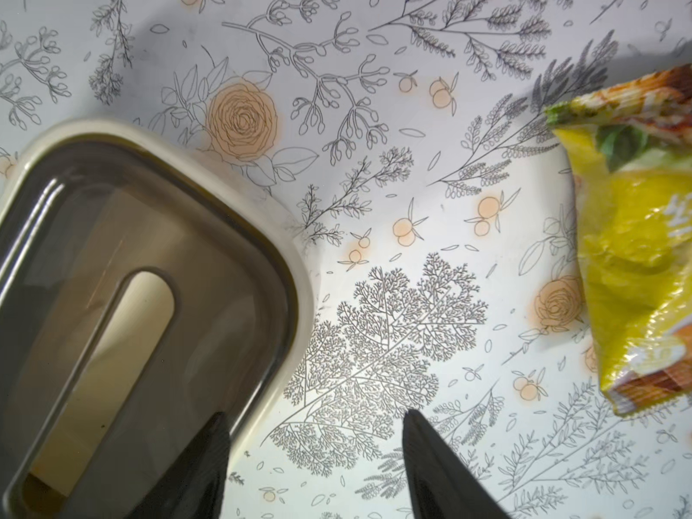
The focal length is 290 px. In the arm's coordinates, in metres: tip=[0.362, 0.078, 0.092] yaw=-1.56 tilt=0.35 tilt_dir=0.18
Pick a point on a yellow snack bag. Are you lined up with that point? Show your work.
Yellow snack bag: at (653, 252)
Spot straight below the gripper: (322, 334)
Offset right in the image ~ 0.142 m
Offset up in the image ~ 0.051 m
Image right, in the arm's axes = (cos(yaw), sin(yaw)) = (cos(-1.56), sin(-1.56)) = (0.011, -1.000)
Image up, in the arm's axes = (-sin(yaw), cos(yaw)) = (1.000, 0.011)
Move = offset right * image right + offset up * image up = 0.142 * (0.011, -1.000) + 0.051 * (1.000, 0.011) = (0.053, -0.141) m
Goal = tip + move = (0.362, 0.078) + (0.053, -0.141) = (0.415, -0.063) m
Length of the move = sqrt(0.053**2 + (-0.141)**2) = 0.151 m
Lined up (within 0.02 m)? 0.151 >= 0.02, so no
